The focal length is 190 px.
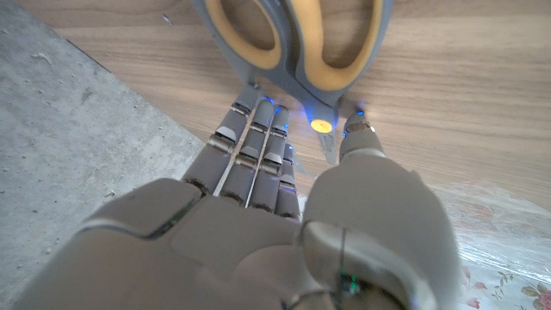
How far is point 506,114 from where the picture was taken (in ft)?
0.254
